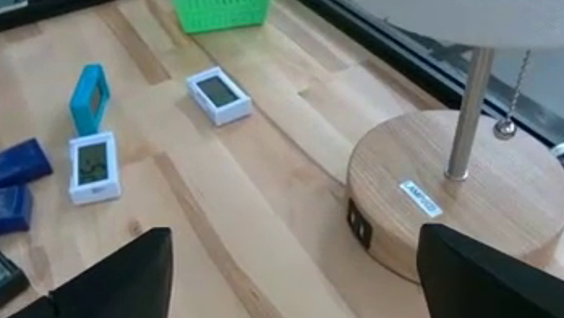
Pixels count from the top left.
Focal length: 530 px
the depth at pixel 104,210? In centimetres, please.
38.0 cm.

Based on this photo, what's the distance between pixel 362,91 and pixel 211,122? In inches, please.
5.4 in.

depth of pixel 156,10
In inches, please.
24.2 in.

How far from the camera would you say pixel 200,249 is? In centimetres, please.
35.2 cm.

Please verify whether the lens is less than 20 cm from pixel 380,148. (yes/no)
No.

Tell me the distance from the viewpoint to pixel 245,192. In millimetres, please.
391 mm.

